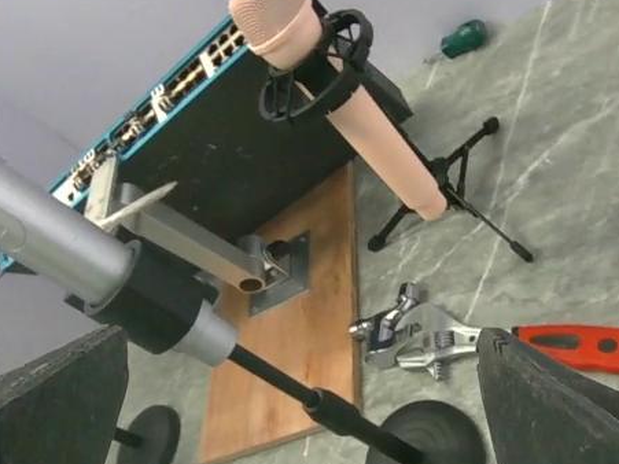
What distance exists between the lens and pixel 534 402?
104mm

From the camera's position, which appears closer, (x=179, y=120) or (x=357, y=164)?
(x=179, y=120)

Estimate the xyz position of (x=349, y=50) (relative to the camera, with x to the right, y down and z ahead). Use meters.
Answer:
(0.026, -0.116, 0.386)

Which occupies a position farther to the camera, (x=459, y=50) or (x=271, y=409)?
(x=459, y=50)

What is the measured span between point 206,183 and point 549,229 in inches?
14.88

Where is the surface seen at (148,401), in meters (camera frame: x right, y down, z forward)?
(-0.224, 0.237, 0.825)

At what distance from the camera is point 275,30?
0.378 m

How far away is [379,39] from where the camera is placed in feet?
2.690

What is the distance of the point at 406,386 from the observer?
1.803 feet

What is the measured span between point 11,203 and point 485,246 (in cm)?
44.4

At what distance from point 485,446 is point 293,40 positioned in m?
0.340

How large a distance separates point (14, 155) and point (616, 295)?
95.5cm

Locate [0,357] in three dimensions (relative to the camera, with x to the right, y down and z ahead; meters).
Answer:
(-0.478, 0.195, 0.919)

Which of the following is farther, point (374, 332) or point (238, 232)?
point (238, 232)

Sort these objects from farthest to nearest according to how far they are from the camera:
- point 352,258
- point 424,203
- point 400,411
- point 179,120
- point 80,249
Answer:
1. point 352,258
2. point 179,120
3. point 400,411
4. point 424,203
5. point 80,249

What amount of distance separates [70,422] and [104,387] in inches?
0.71

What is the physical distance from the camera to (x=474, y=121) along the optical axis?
69.5 centimetres

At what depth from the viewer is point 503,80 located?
70.2cm

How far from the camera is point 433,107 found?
76.3cm

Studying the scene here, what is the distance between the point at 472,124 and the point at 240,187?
0.286 m

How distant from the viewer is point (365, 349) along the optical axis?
24.11 inches

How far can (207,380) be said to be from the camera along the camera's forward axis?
761 mm

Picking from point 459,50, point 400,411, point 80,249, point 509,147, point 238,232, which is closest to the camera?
point 80,249
